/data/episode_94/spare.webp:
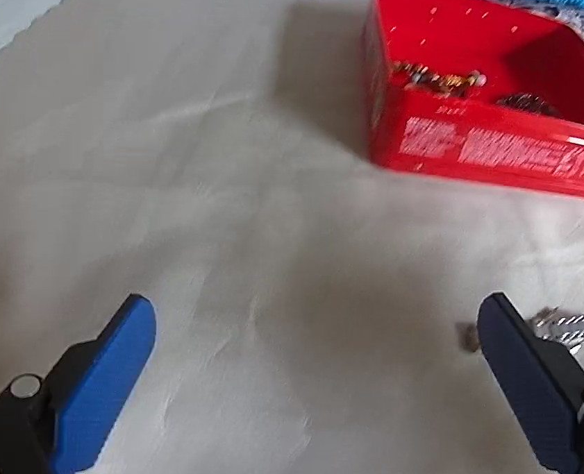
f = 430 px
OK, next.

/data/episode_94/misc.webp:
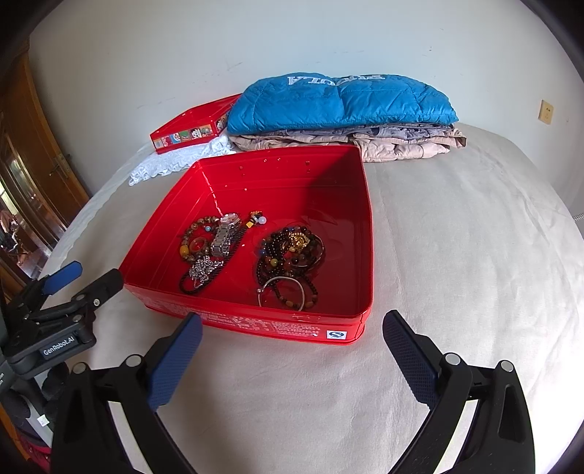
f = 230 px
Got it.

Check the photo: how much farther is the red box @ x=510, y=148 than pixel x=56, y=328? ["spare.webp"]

6.0cm

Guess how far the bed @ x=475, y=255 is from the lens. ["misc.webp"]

20.6cm

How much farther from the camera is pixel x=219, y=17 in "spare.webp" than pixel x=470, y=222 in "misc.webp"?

18.6cm

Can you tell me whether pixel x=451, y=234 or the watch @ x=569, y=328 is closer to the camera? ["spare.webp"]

the watch @ x=569, y=328

